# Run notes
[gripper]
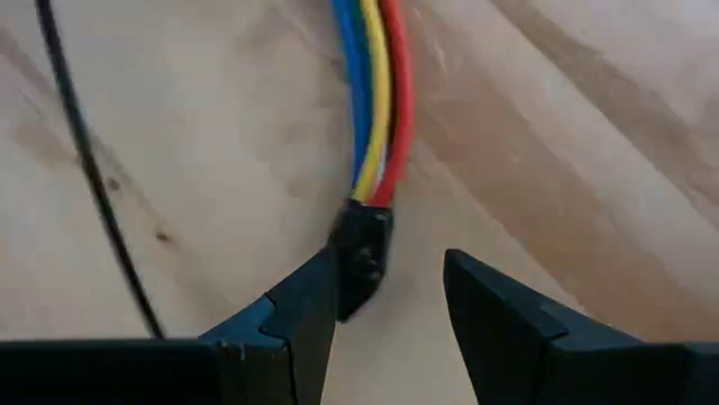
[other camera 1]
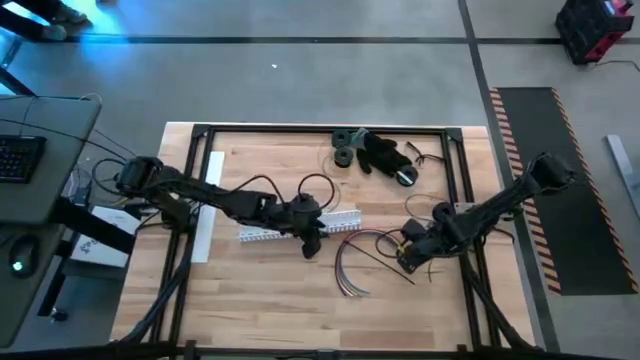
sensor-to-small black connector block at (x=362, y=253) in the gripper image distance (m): 0.112
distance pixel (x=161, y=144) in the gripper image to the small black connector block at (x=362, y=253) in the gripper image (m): 0.087
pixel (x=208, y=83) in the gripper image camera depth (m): 0.129
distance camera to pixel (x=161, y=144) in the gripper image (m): 0.135
